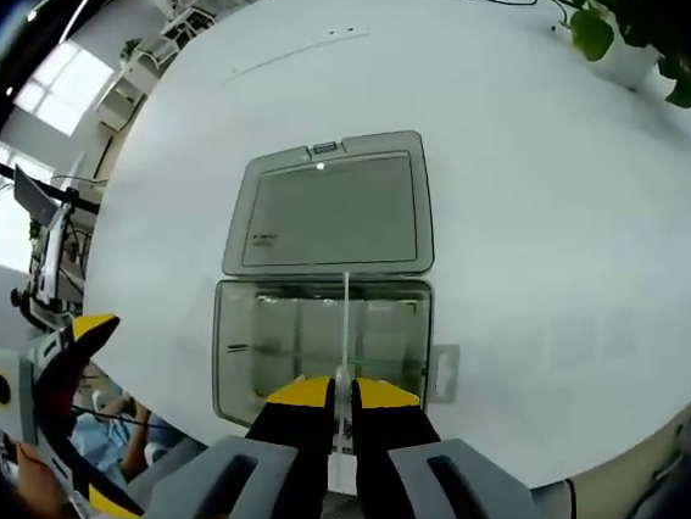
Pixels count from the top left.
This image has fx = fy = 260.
### Relative to the camera, is the surface at 140,202 farther off than the surface at 200,417? Reply YES or NO.
YES

### How much more remote from the camera is the surface at 283,76 than the surface at 489,141, in cm? Round it.
11

### Is the surface at 380,212 more distant from the camera than 10 cm? Reply YES or NO.
YES

